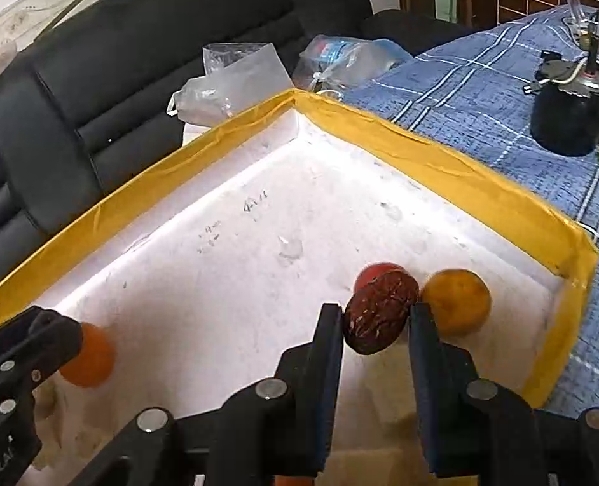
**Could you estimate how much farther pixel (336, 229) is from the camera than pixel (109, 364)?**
0.038 m

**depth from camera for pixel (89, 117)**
0.689 m

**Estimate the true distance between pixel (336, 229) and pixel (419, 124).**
0.111 m

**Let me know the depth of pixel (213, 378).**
0.167 m

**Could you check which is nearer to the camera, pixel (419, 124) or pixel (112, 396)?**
Pixel (112, 396)

